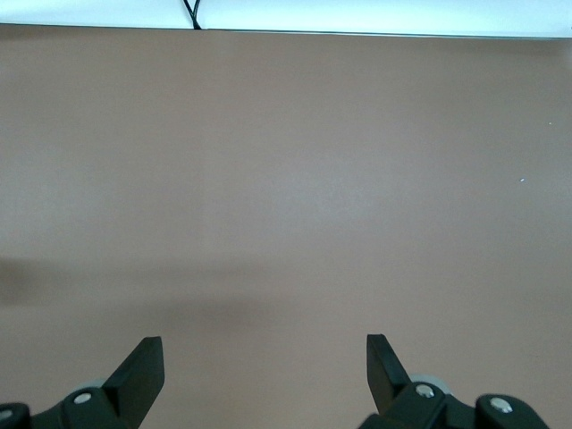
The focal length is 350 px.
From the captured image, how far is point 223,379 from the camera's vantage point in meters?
0.610

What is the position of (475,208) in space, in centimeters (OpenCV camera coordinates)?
(34.2, -1.3, 63.0)

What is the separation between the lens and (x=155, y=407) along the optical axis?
1.986 feet

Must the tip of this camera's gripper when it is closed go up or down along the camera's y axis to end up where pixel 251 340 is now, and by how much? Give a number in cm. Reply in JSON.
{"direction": "down", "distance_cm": 16.2}

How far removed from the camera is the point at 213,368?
610 millimetres

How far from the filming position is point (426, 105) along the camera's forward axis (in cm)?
63.2

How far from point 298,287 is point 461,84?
479mm

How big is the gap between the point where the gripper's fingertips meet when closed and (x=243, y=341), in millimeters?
483

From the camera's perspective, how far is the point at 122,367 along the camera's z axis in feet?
0.401

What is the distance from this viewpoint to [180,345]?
0.610 m

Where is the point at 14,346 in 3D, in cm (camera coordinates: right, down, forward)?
(-47.9, 22.8, 60.0)

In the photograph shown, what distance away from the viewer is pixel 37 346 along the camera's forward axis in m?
0.602

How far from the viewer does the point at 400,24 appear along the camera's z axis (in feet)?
2.012

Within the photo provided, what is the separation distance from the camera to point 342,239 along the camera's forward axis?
622 millimetres

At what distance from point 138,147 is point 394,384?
61.3 cm

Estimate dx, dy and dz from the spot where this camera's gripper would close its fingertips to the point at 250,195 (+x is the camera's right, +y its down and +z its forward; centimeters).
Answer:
(-5.6, -9.7, 45.6)

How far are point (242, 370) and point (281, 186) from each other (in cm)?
33.5

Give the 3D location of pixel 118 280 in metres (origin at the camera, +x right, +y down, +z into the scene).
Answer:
(-0.301, 0.114, 0.609)

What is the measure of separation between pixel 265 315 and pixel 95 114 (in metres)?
0.471

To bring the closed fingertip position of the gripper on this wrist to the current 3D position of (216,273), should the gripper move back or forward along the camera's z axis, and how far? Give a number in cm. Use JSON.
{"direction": "forward", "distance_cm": 45.1}

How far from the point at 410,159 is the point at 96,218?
57.4 centimetres

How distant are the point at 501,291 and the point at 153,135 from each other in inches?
27.29
